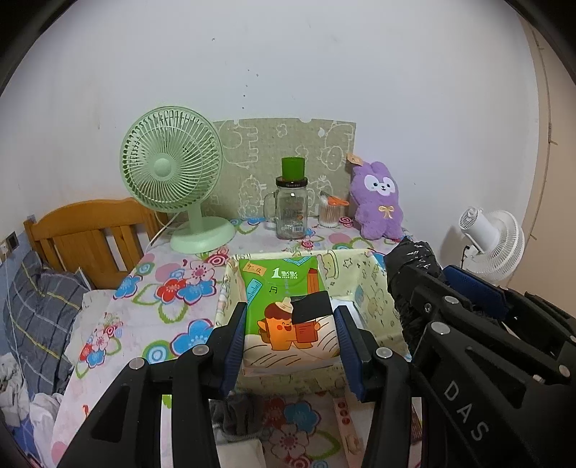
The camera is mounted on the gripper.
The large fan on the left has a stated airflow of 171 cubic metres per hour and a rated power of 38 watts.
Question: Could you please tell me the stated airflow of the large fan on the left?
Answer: The stated airflow of the large fan is 171 cubic metres per hour.

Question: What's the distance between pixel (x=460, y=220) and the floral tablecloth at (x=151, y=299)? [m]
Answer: About 0.896 m.

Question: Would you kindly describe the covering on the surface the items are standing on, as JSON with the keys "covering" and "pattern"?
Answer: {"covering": "tablecloth", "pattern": "floral"}

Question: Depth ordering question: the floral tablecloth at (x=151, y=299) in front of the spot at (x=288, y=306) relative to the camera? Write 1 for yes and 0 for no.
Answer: 0

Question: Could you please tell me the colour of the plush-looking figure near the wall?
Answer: The plush-looking figure is purple.

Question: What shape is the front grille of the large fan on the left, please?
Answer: The front grille of the large fan is round.

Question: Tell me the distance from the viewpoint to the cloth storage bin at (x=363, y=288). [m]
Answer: About 0.297 m.

